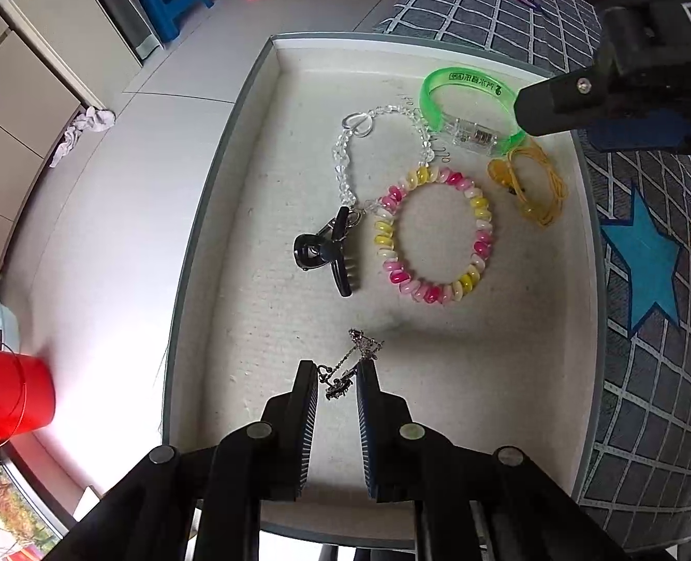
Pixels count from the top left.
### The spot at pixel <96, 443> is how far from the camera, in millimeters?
651

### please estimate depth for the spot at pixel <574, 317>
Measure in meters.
0.146

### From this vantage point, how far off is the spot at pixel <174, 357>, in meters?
0.126

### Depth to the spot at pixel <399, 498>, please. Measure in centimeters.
6.1

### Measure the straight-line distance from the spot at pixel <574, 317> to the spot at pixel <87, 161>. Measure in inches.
54.5

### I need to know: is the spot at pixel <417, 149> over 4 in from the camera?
yes

